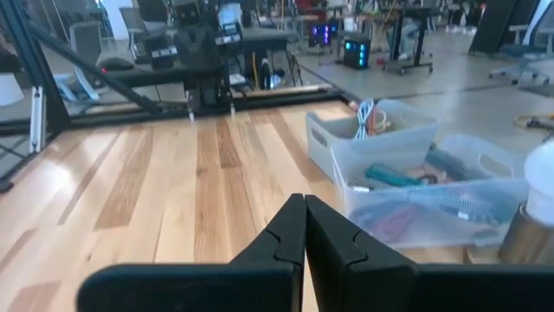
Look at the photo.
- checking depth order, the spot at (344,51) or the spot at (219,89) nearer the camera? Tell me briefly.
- The spot at (219,89), I think.
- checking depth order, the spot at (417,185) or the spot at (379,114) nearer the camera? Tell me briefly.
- The spot at (417,185), I think.
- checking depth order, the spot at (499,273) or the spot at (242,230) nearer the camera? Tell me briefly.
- The spot at (499,273), I think.
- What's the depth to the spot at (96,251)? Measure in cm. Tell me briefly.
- Looks like 33.8 cm.
